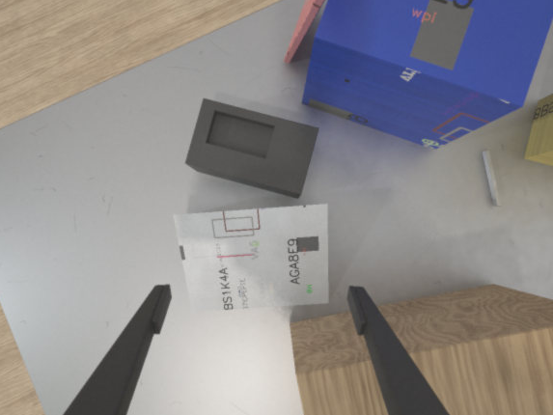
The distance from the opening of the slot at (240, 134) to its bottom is 0.007 metres.
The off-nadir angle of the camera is 3 deg.
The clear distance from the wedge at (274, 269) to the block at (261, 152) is 0.006 metres.
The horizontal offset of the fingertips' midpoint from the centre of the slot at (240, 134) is 0.076 metres.
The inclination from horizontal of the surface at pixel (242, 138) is 0 deg.
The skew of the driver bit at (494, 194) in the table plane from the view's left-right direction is 79 deg.
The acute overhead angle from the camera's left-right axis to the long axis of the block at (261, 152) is 15 deg.
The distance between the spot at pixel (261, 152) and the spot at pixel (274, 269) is 0.069 metres.
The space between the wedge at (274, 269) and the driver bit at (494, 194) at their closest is 0.104 metres.
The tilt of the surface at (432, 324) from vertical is 0 deg.
